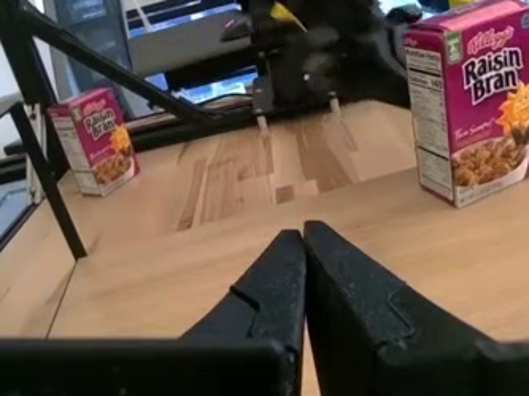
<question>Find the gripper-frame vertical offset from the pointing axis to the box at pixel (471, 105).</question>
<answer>Shift 3.3 cm down.</answer>
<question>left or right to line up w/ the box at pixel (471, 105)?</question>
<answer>Right, as far as I can tell.</answer>
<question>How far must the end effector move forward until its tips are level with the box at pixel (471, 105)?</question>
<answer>About 22.7 cm along the axis.</answer>
